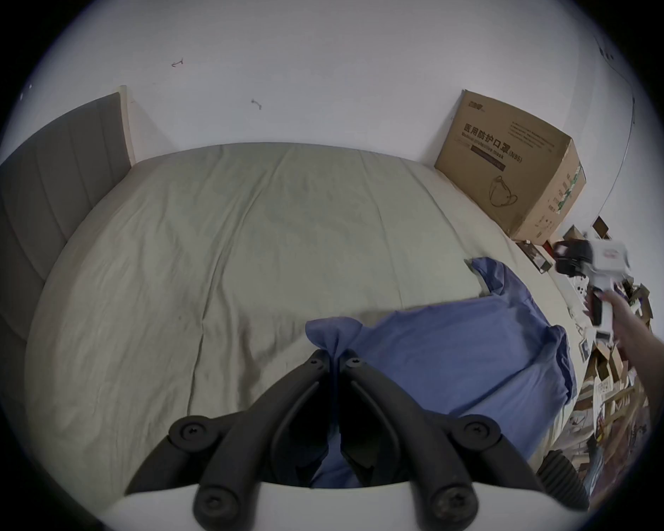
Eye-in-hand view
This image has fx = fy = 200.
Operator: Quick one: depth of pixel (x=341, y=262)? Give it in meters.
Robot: Approximately 0.308 m.
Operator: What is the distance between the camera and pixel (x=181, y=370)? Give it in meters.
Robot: About 0.160 m.
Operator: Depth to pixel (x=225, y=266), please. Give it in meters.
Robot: Looks like 0.264 m.
